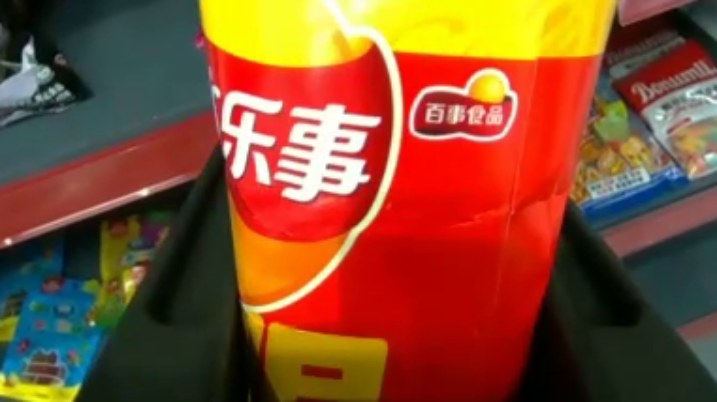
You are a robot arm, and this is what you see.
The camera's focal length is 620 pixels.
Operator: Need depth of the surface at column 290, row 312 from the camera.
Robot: ~0.073 m.
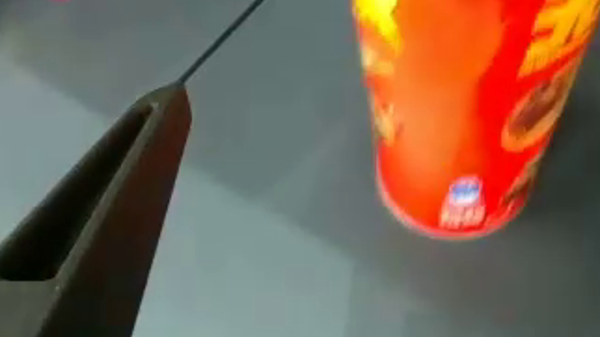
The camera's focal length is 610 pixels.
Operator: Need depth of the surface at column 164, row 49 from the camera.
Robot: ~0.316 m.
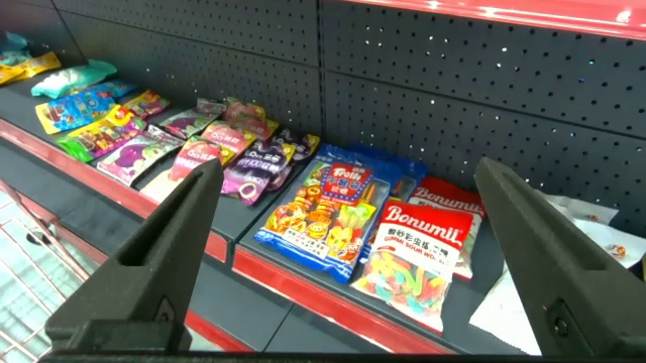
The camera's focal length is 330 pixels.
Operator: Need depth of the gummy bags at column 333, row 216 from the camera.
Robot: ~0.524 m.
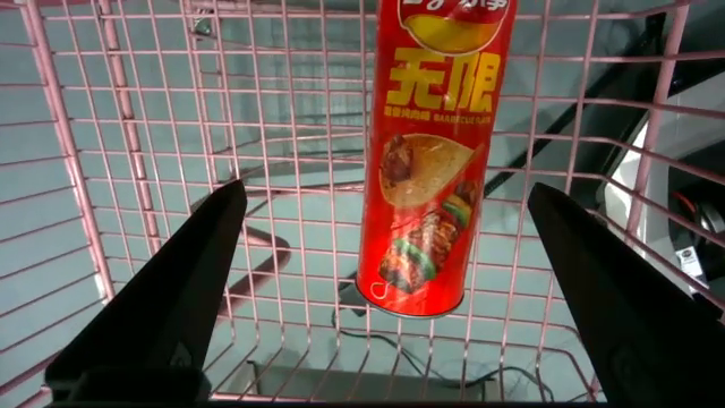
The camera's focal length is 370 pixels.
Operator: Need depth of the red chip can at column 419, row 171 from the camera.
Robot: ~0.176 m.
